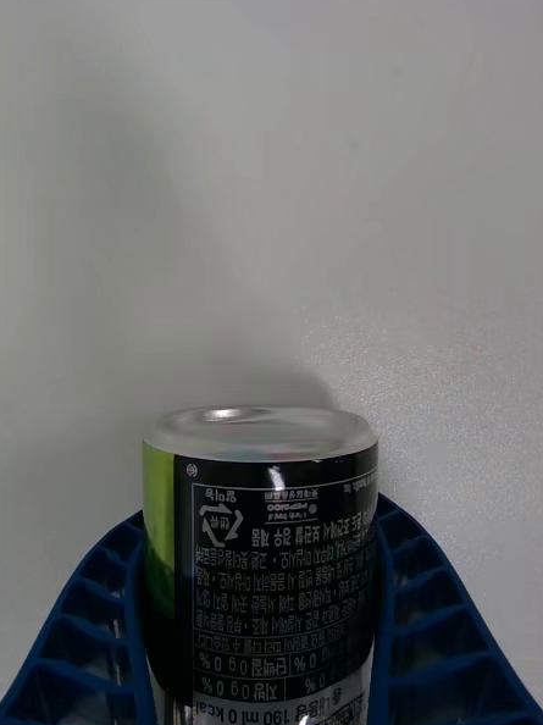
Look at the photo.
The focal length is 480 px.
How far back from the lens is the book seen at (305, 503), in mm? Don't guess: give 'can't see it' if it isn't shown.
can't see it
